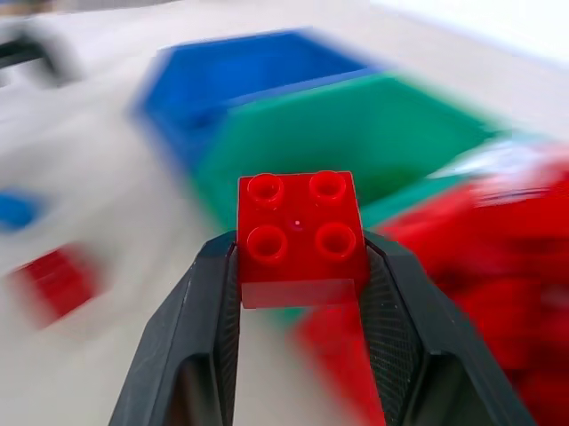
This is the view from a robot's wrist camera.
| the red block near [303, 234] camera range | 0.088 m. |
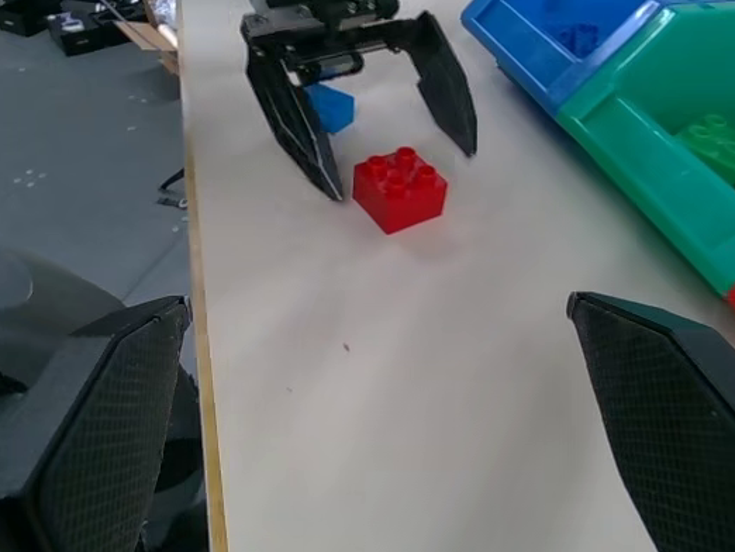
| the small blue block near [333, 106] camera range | 0.285 m. |
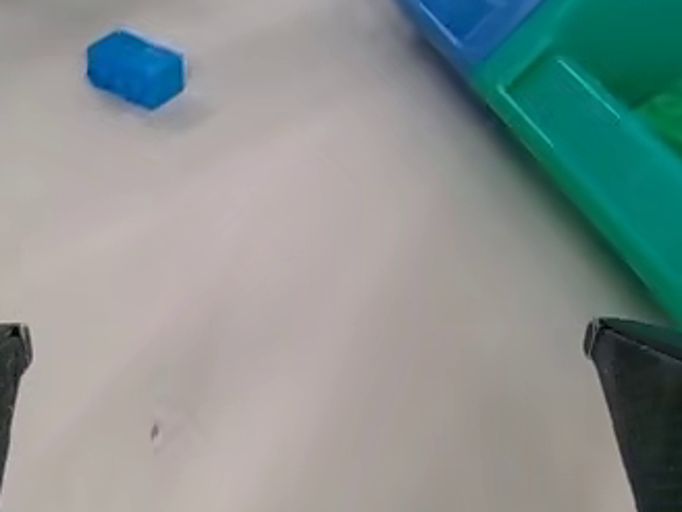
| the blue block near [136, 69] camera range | 0.290 m. |
